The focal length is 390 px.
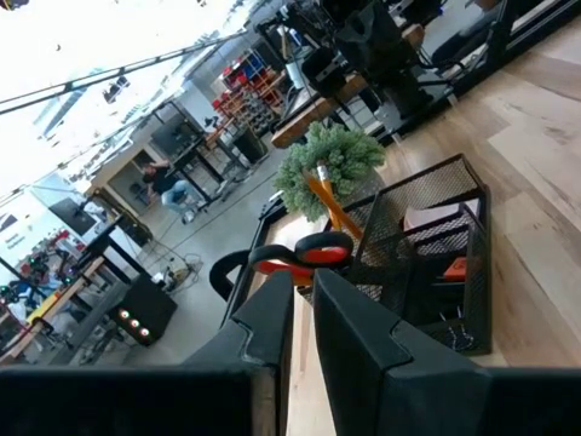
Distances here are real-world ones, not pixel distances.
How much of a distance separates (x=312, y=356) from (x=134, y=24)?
5643 millimetres

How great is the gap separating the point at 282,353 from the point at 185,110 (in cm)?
594.0

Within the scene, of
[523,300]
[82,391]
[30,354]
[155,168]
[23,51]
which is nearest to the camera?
[82,391]

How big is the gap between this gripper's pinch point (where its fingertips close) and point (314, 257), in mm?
151

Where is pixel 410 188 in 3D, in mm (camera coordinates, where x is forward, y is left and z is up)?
(465, -140, 35)

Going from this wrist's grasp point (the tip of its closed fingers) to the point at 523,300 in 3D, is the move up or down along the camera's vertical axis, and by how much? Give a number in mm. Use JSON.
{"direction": "down", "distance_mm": 42}

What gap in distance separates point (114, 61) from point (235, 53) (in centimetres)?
161.8

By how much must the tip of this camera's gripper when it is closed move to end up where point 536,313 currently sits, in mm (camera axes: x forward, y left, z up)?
(173, -169, -47)

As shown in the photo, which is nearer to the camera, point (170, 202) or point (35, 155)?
point (35, 155)

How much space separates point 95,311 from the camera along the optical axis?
142.30 inches

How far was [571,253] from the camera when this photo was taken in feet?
0.985

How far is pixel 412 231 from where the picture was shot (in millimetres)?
367

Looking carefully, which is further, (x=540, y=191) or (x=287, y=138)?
(x=287, y=138)

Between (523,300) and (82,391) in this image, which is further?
(523,300)

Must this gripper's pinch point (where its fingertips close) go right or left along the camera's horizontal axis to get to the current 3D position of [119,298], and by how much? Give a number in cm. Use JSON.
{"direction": "left", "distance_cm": 163.2}

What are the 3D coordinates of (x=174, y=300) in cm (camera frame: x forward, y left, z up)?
(409.6, 122.8, -87.8)

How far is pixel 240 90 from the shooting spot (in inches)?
221.03

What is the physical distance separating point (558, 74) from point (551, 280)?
1.165 ft

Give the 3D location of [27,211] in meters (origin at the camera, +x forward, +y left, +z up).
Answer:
(4.142, 2.884, 0.073)

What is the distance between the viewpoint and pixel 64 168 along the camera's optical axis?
484.1 cm

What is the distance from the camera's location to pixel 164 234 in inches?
217.69

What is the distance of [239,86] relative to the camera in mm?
5600

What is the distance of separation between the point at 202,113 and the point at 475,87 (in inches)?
211.66

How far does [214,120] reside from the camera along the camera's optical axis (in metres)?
5.689

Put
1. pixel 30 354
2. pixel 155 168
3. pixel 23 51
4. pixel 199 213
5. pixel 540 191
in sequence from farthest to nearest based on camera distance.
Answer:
1. pixel 199 213
2. pixel 155 168
3. pixel 23 51
4. pixel 30 354
5. pixel 540 191

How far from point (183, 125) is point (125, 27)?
1.422 meters

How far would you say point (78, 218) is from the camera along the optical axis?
4.374 metres
